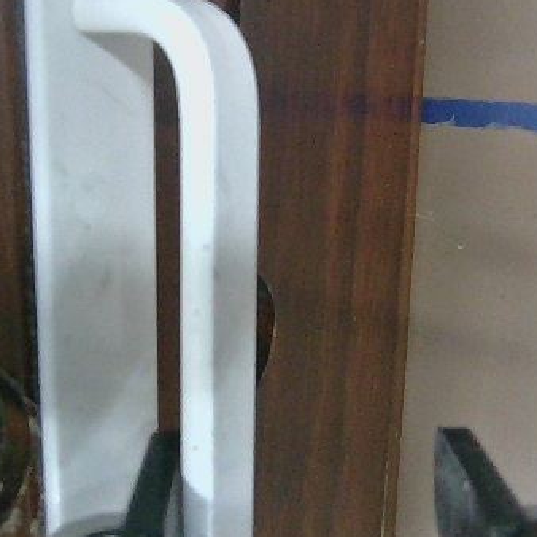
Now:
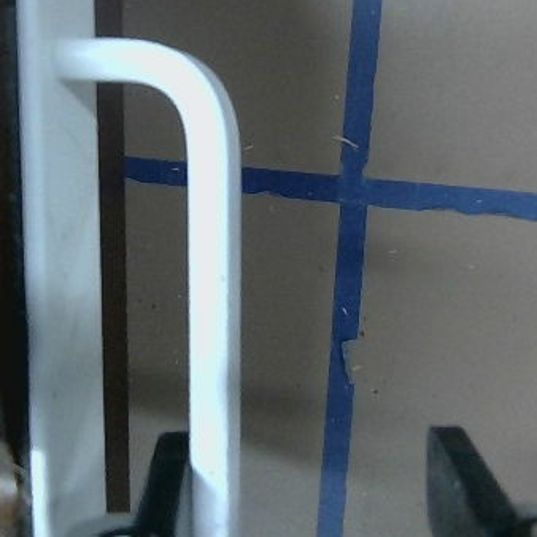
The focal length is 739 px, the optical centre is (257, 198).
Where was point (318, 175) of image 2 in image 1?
out of view
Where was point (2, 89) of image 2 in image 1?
moved
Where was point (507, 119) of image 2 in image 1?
out of view
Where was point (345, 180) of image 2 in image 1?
out of view
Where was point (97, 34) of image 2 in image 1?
moved
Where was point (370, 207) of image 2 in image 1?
out of view
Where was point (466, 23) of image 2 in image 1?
out of view
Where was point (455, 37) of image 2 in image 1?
out of view
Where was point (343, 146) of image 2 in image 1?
out of view
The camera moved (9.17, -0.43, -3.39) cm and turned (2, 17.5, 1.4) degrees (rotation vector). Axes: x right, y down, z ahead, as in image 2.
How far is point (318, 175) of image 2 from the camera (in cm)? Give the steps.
In image 1: out of view, so can't triangulate
Depth by eye ~ 26.4 cm
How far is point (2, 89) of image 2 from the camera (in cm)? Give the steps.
In image 1: it moved, so can't triangulate
Depth by eye ~ 14.5 cm
